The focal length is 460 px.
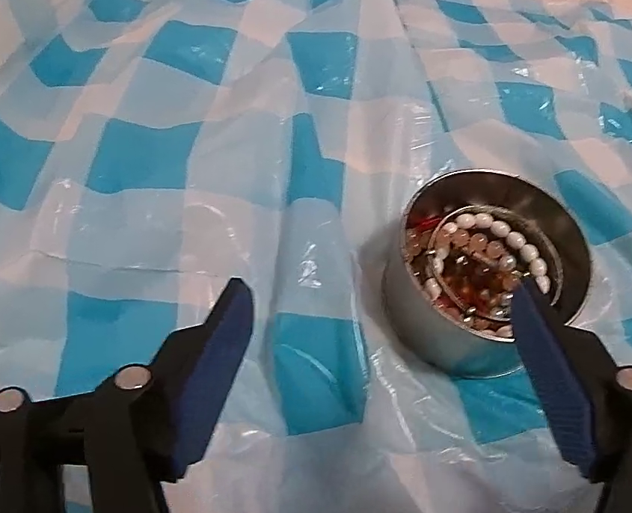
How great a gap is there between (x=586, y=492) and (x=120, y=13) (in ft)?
1.576

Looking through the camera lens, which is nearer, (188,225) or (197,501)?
(197,501)

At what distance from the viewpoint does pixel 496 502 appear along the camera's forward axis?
166 millimetres

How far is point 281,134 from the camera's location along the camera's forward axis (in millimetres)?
237

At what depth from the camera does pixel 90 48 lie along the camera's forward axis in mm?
310

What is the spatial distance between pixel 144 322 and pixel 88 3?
303mm

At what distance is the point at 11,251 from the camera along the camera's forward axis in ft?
0.606

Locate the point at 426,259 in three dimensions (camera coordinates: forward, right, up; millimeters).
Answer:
(216, 52, -2)

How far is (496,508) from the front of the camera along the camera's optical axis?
164 millimetres

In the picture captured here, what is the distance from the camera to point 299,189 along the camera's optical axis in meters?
0.227

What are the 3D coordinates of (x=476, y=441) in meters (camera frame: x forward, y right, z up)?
(0.187, 0.068, -0.086)

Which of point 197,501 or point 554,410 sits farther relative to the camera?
point 197,501

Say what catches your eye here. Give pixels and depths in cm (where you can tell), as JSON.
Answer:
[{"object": "blue-and-white checked plastic sheet", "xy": [82, 146], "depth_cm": 21.6}, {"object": "white pearl strand", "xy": [521, 239]}, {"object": "round metal tin", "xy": [461, 332], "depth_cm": 18.0}]

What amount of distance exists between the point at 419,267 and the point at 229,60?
0.617ft

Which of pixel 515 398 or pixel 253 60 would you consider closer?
pixel 515 398

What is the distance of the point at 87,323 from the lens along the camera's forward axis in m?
0.198

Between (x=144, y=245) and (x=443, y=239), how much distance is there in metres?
0.140

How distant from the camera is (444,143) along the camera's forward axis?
10.89 inches
